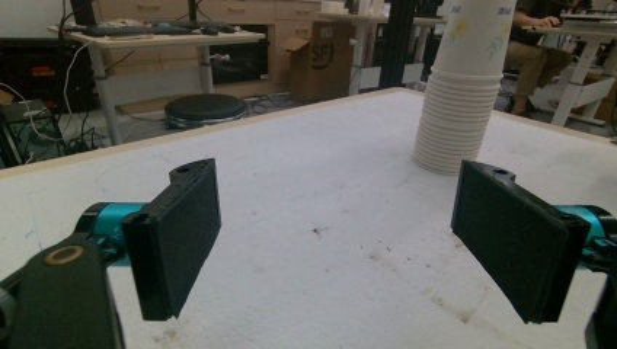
the point at (x=368, y=250) z distance from camera ... 0.8 feet
camera range to the point at (x=536, y=151) ... 1.5 feet
the point at (x=140, y=135) vs the point at (x=267, y=63) closest ... the point at (x=140, y=135)
farther item, the point at (x=251, y=19) vs the point at (x=603, y=28) ... the point at (x=251, y=19)
estimated depth of the point at (x=154, y=146) ... 1.3 feet
3D distance between the point at (x=140, y=135) and the point at (x=368, y=250) ... 6.6 feet
